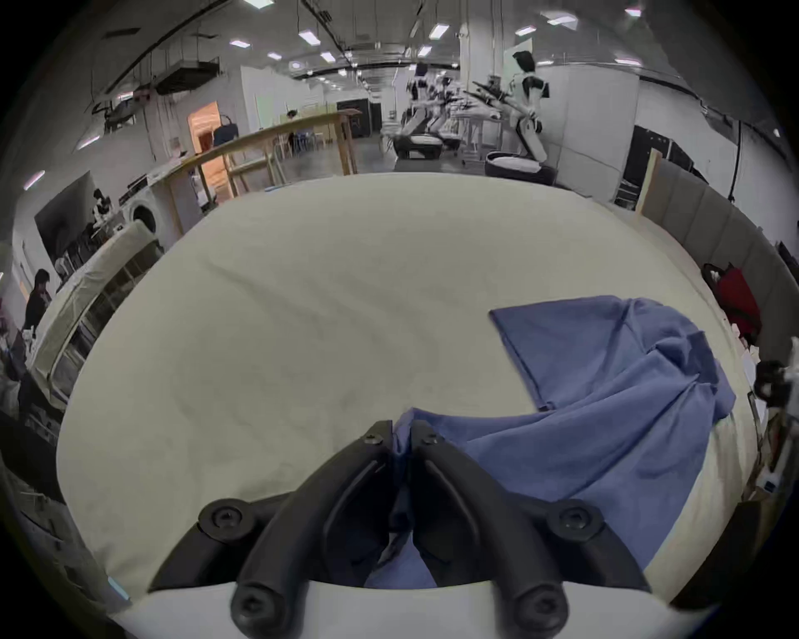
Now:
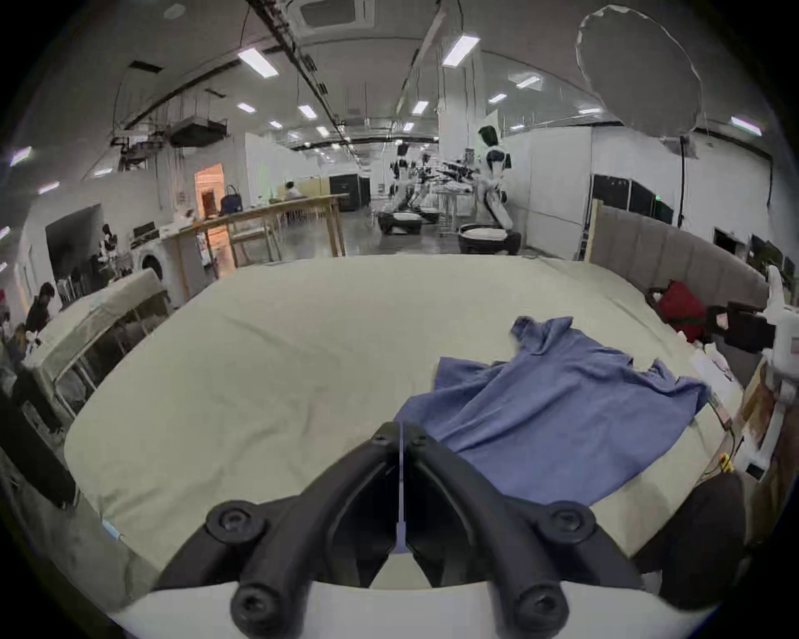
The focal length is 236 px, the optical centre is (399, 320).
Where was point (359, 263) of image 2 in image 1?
[382, 182]
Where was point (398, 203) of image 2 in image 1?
[415, 125]
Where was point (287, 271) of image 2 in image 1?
[286, 195]
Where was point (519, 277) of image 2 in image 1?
[583, 217]
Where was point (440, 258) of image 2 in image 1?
[484, 181]
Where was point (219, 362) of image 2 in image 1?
[190, 335]
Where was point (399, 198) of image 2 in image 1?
[417, 120]
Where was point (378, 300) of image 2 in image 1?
[419, 227]
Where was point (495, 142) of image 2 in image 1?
[531, 69]
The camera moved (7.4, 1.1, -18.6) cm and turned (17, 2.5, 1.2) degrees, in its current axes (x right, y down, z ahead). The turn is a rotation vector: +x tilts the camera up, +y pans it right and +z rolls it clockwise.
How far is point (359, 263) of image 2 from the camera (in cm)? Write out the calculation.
In image 1: (382, 182)
Lens distortion: too large to triangulate
Depth by eye ≈ 94.7 cm
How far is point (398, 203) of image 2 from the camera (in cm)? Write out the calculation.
In image 1: (415, 125)
Lens distortion: too large to triangulate
Depth by eye ≈ 347.1 cm
